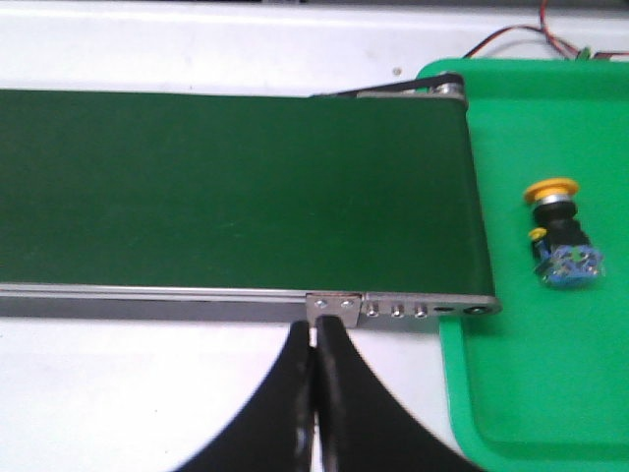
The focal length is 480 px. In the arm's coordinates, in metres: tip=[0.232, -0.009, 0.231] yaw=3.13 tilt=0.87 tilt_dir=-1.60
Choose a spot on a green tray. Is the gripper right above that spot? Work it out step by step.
Green tray: at (538, 371)
Going straight down, the gripper lands at: (317, 445)
Error right in the picture ≈ 0.149 m
Error up in the picture ≈ 0.044 m
Picture right, in the arm's axes = (cos(yaw), sin(yaw)) = (cos(3.13), sin(3.13)) = (-1.000, 0.012)
Picture up, in the arm's axes = (-sin(yaw), cos(yaw)) = (-0.012, -1.000)
Move = error right · picture right + error up · picture up = 0.149 · (-1.000, 0.012) + 0.044 · (-0.012, -1.000) = (-0.150, -0.042) m
Target = tip + move = (0.232, -0.009) + (-0.150, -0.042) = (0.082, -0.051) m
Distance to move = √((-0.150)² + (-0.042)²) = 0.156 m
Lined up (within 0.02 m)? 0.156 ≥ 0.02, so no
